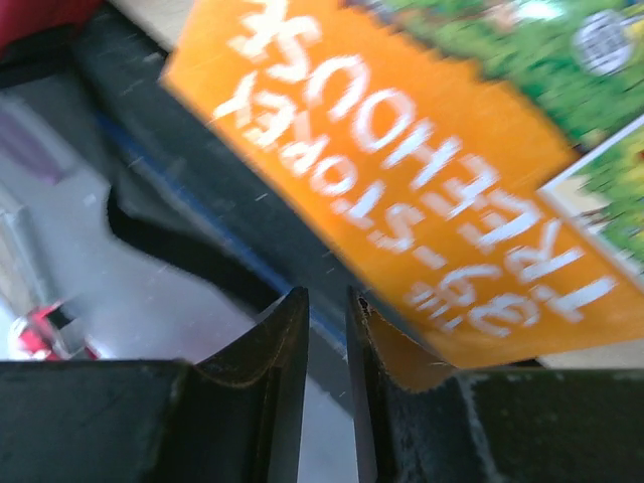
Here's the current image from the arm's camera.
Locate a book with one point. Answer: column 423, row 161
How far is the surface at column 71, row 197 located from the surface at column 449, row 99? Give it in m. Number only. Answer: 0.306
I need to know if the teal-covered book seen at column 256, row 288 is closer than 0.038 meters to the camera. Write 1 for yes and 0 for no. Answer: No teal-covered book in this image.
